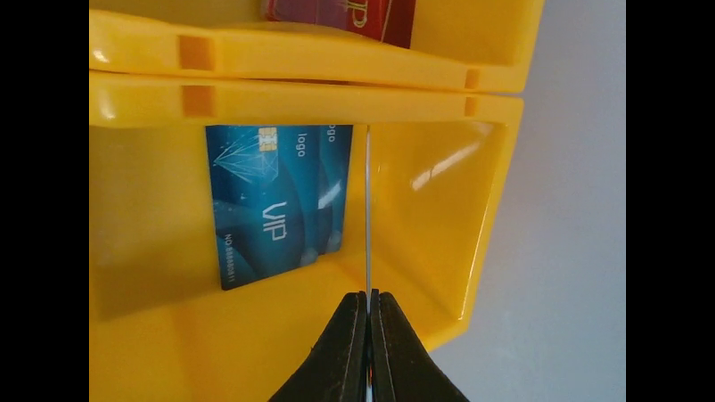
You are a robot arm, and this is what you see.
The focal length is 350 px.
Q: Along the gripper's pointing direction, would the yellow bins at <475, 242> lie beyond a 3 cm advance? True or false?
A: True
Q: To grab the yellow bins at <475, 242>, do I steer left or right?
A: Right
